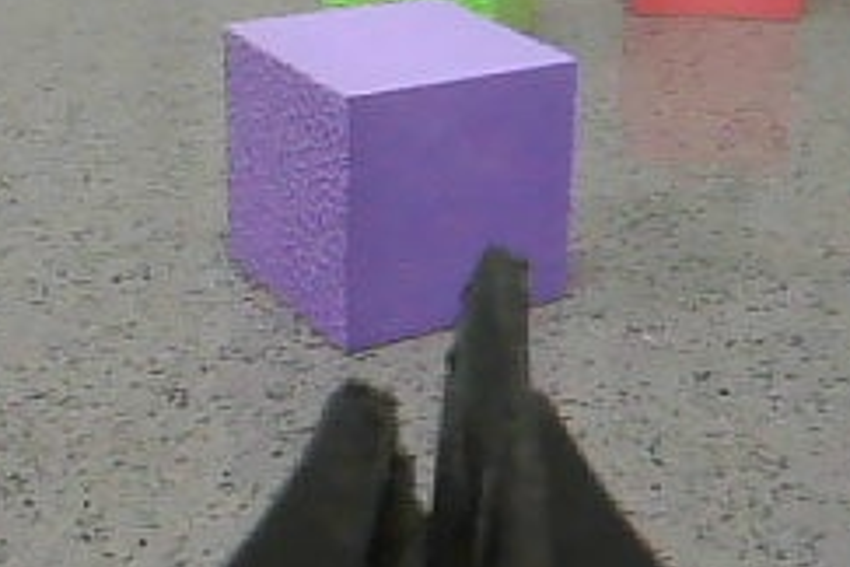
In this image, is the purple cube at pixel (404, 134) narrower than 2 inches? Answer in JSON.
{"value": false}
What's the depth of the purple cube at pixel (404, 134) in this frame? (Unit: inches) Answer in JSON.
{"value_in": 14.2}
